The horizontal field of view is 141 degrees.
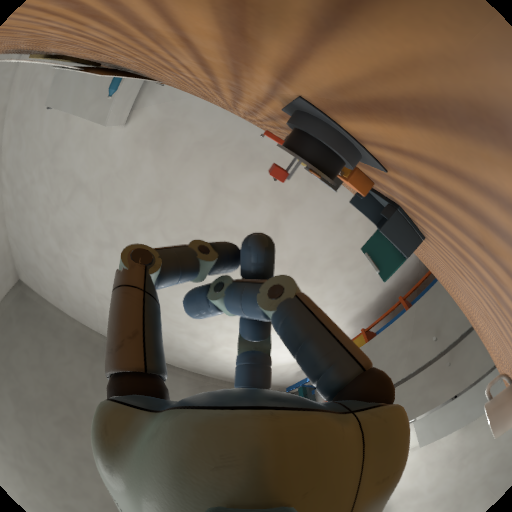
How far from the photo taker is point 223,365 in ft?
11.750

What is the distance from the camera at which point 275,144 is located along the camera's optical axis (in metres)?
1.534

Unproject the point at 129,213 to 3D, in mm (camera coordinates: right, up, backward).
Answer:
(-1308, 439, -1839)

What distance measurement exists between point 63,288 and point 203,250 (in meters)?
4.166

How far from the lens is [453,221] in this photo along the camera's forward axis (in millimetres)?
110

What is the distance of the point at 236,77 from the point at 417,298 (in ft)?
10.310

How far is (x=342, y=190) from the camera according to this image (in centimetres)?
175.2

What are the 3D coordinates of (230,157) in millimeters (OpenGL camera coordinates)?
(-213, 824, -1593)

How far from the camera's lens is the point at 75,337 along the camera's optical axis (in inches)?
108.52

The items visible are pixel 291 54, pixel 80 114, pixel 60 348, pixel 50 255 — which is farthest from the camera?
pixel 60 348

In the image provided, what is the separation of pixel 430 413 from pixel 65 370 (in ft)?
20.063

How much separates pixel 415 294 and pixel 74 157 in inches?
194.56

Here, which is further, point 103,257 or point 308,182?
point 103,257

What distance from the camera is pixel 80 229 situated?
74.93 inches

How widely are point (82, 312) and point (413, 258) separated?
5.489 meters

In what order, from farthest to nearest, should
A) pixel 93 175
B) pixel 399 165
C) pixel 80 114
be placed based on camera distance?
pixel 93 175, pixel 80 114, pixel 399 165

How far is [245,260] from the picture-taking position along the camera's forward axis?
10.3 centimetres

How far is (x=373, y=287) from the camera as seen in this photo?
246.6 centimetres

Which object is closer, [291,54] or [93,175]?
[291,54]

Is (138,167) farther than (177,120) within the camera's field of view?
Yes

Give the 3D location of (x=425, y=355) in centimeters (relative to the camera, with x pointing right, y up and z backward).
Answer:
(166.3, -97.6, -138.4)

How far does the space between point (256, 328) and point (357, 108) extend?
0.136m

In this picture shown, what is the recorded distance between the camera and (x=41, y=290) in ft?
8.458
